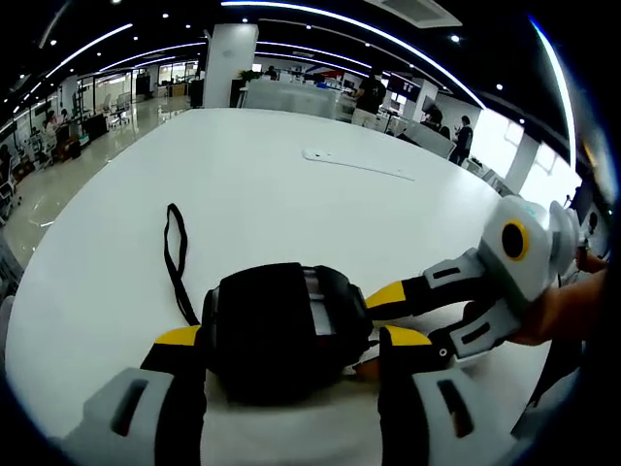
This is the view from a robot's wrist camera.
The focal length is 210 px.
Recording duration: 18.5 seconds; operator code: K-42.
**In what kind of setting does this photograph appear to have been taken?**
It appears to have been taken in a large, open-plan office.

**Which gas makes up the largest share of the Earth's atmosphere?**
Nitrogen makes up the largest share of the Earth's atmosphere.

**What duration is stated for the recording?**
The stated duration of the recording is 18.5 seconds.

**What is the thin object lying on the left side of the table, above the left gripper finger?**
It is a black looped cord or strap.

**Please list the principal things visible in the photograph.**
Gripper fingers, a black object, a strap, a thin pale strip, a table, people and ceiling lights.

**Tell me which of the point at <277, 310> and point <361, 395> is more distant from the lens.**
point <361, 395>

